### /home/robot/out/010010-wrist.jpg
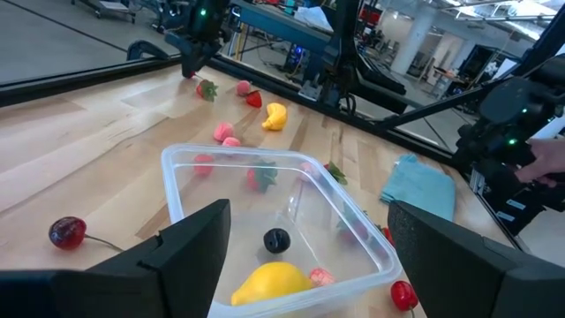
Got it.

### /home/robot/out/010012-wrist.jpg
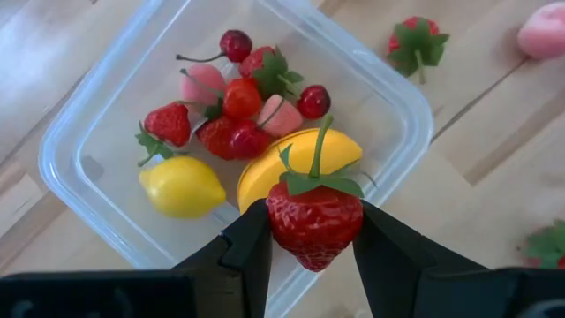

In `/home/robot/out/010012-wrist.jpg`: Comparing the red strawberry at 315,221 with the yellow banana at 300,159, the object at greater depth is the yellow banana.
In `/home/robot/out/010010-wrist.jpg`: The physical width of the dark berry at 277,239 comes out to 2.7 centimetres.
